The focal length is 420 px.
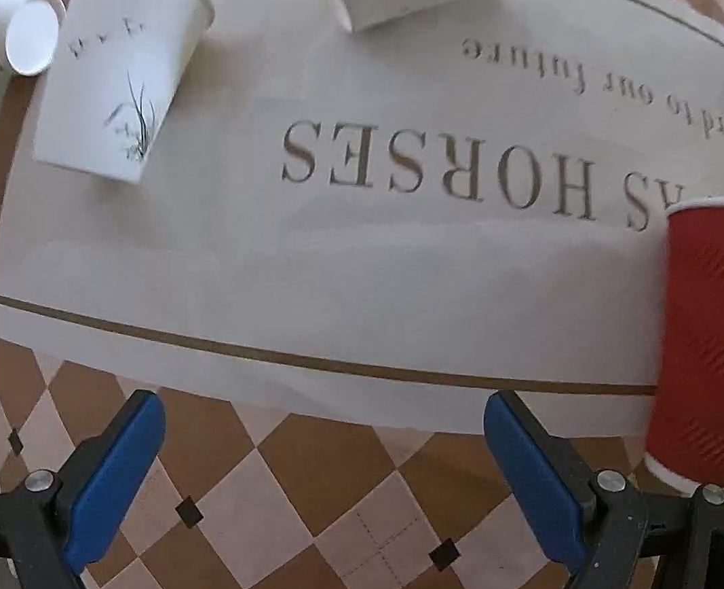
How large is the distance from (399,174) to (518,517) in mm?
165

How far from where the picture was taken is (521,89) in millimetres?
172

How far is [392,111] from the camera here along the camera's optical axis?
173 millimetres

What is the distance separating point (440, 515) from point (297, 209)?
0.491 ft

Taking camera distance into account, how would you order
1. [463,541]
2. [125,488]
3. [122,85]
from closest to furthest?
[125,488]
[122,85]
[463,541]

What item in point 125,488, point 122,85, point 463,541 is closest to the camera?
point 125,488

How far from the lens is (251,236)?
0.173 metres

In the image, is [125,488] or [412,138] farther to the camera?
[412,138]

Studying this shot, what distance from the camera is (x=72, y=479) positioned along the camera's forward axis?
6.7 centimetres

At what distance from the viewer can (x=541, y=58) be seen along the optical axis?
6.78 inches

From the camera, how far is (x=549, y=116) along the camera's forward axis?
171 millimetres

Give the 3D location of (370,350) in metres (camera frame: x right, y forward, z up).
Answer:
(0.004, 0.170, -0.023)

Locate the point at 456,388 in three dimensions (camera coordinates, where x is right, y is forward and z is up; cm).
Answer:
(4.0, 16.8, -3.9)

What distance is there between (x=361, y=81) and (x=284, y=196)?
0.065 metres

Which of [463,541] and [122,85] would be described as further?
[463,541]

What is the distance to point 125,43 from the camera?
0.121 m

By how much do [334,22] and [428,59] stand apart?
51mm

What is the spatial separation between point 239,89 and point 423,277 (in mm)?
123

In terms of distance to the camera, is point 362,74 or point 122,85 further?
point 362,74

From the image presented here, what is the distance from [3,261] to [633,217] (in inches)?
13.41

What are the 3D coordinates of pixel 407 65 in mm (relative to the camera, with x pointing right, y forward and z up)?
(23, 174, 106)

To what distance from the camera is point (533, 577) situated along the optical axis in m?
0.164

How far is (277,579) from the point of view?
6.56 inches
